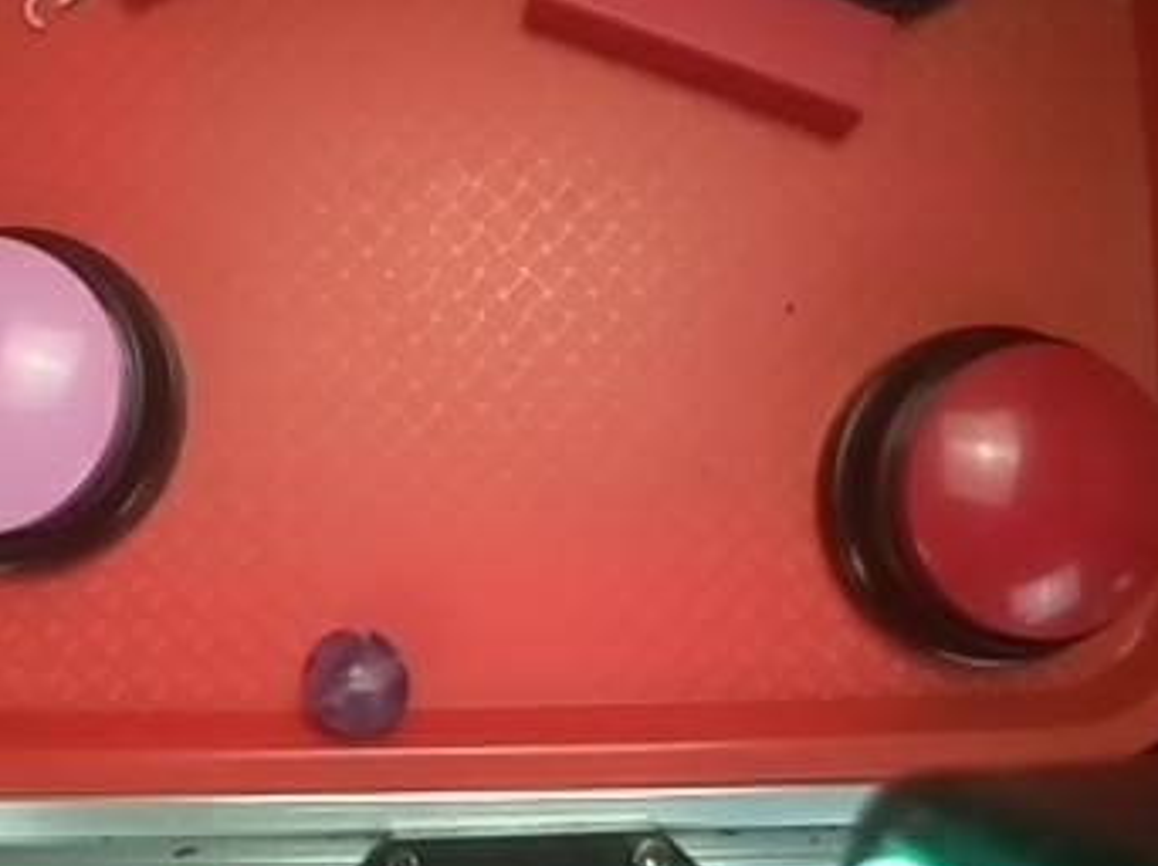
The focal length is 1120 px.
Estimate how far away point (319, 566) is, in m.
0.28
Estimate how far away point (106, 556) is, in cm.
28.1
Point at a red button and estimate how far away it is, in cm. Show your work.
Pixel: (1037, 478)
Edges: (1037, 343), (1037, 641)
Apparent size = 641 − 343 = 298 px
True size ≈ 7.1 cm
Depth = focal length × true size ÷ apparent size = 1120 × 7.1 ÷ 298 = 26.7 cm
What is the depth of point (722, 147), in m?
0.29
